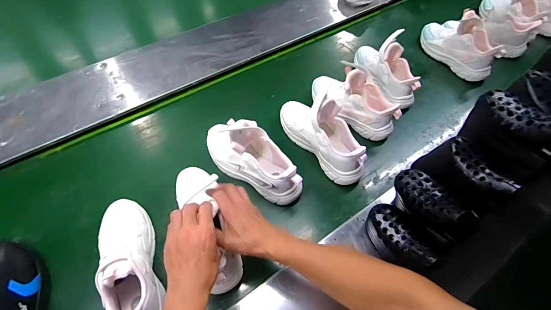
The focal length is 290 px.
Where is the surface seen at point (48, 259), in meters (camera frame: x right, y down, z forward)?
(-0.450, 0.206, 0.569)

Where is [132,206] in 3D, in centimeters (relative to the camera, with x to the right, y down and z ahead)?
(-29.8, 10.7, 60.1)

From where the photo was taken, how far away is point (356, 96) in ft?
2.394

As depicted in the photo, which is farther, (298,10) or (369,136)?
(298,10)

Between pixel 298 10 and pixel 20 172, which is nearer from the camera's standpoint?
pixel 20 172

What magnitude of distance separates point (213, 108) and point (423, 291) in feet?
2.194

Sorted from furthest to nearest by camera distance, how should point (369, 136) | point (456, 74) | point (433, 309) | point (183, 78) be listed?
1. point (456, 74)
2. point (183, 78)
3. point (369, 136)
4. point (433, 309)

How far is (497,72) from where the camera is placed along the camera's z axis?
0.899 metres

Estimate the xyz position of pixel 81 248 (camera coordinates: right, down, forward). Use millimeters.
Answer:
(-404, 194, 598)

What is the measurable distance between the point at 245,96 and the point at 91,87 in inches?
17.72

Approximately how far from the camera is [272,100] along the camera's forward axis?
833 millimetres

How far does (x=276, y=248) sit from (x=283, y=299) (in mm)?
232

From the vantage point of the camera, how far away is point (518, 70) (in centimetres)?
89.2

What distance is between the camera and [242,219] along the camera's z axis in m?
0.483

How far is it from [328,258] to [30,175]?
0.712m

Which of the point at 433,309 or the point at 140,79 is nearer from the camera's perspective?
the point at 433,309

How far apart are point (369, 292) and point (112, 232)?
18.56 inches

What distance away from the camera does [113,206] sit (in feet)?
1.952

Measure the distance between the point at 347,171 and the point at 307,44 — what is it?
22.19 inches

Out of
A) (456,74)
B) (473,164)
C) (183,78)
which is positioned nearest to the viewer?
(473,164)

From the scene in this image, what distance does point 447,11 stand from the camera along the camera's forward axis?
4.407 feet

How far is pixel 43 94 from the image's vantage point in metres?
0.813

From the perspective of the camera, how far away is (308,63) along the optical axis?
3.042ft
